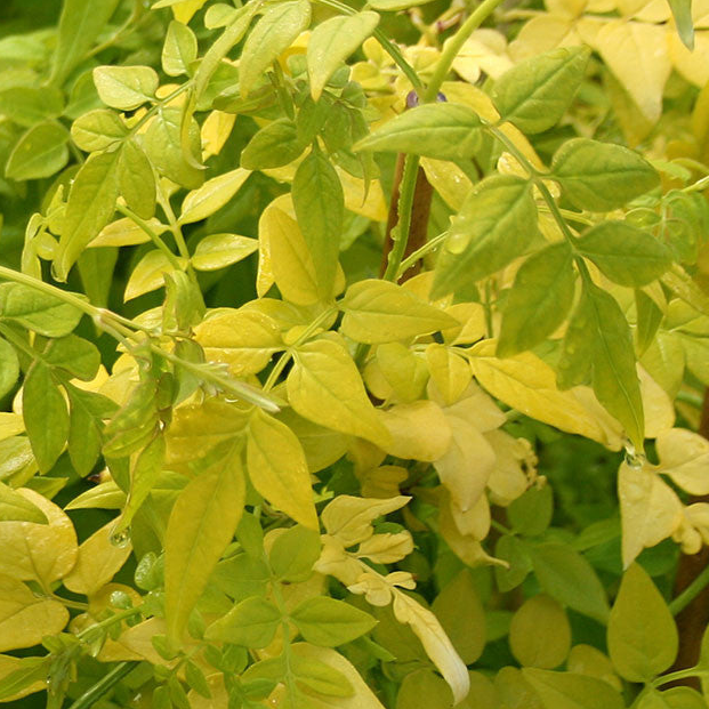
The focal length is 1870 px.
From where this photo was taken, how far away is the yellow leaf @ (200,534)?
about 36.4 centimeters

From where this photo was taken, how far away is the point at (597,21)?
about 54.7 centimeters

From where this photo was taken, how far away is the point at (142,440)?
about 37.3 centimeters

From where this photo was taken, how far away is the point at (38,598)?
about 42.5 centimeters

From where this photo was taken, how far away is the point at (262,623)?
about 39.2 centimeters

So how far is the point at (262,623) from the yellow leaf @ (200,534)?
about 3.7 centimeters

